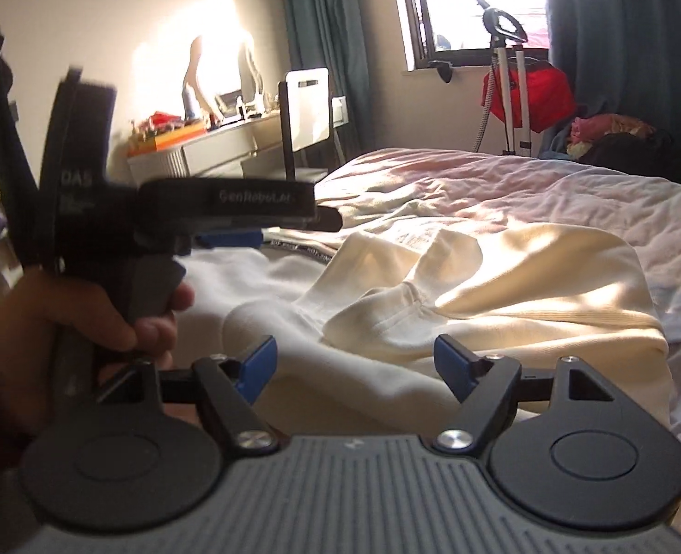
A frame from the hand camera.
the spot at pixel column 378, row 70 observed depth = 69.2 inches
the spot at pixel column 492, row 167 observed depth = 24.1 inches
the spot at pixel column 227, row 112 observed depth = 62.5 inches
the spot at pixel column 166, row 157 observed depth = 41.9 inches
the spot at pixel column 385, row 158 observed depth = 29.4 inches
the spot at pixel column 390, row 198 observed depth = 22.2 inches
